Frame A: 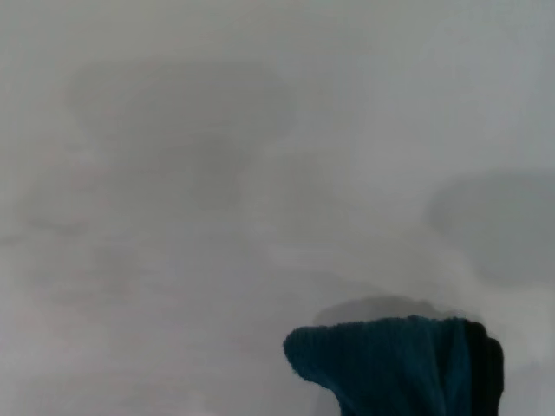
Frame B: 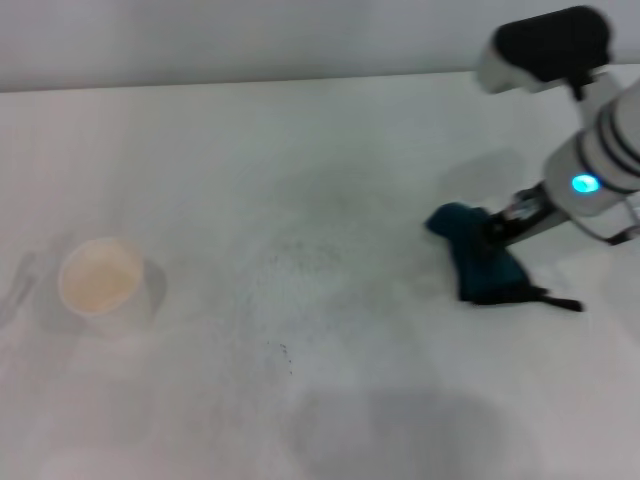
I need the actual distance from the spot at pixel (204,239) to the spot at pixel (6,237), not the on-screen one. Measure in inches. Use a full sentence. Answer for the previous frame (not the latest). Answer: The Euclidean distance from the spot at pixel (204,239) to the spot at pixel (6,237) measures 3.8 inches.
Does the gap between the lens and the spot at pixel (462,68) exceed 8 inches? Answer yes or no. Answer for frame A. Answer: Yes
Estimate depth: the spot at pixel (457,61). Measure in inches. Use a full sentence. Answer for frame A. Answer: The depth at the spot at pixel (457,61) is 10.0 inches.
